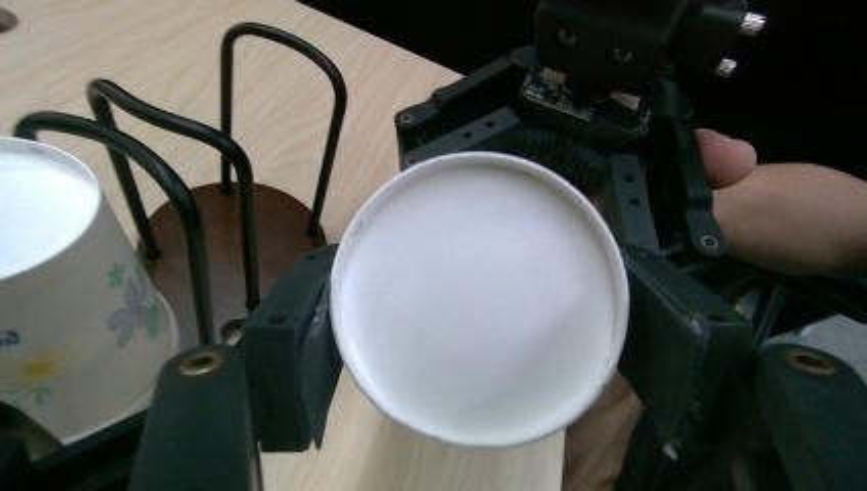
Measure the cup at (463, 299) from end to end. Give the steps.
Real span ≈ 5.0 cm
Edges: (332, 299), (626, 299)
Span in the image = 626 − 332 = 294 px
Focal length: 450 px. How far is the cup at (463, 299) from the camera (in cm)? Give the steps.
Depth = focal length × real span ÷ span in the image = 450 × 5.0 ÷ 294 = 7.7 cm
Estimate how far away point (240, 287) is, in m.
0.254
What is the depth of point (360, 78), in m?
0.450
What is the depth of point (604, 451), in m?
0.330
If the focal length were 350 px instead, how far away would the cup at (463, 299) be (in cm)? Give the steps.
Depth = focal length × real span ÷ span in the image = 350 × 5.0 ÷ 294 = 6.0 cm
